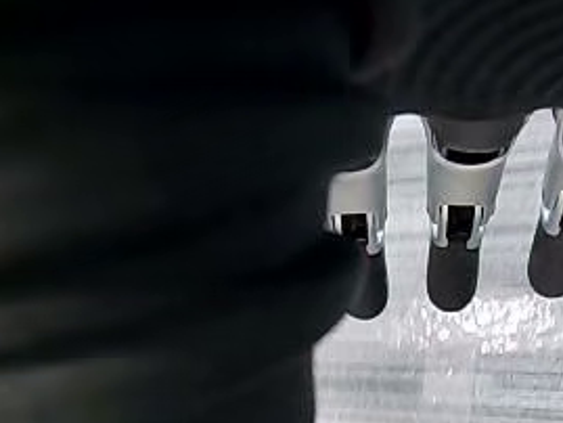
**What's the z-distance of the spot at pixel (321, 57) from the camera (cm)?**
5.6 cm.

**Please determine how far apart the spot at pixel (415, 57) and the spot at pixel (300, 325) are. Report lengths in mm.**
38 mm.

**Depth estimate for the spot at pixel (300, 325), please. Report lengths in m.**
0.059 m.

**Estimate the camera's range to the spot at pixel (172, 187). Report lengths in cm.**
5.0 cm.

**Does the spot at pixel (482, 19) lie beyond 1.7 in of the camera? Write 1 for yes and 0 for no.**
1

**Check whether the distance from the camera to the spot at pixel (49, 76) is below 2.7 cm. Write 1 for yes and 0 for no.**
0

